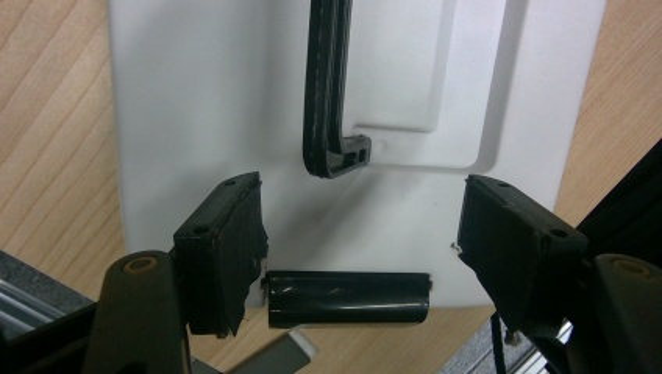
From the viewpoint of this photo, the lid at [217, 100] is 0.121 m away.
Of the spot at pixel [476, 223] and the spot at pixel [572, 236], the lower depth value goes to the spot at pixel [572, 236].
The spot at pixel [156, 123] sits deeper in the scene than the spot at pixel [319, 109], by 0.038 m.
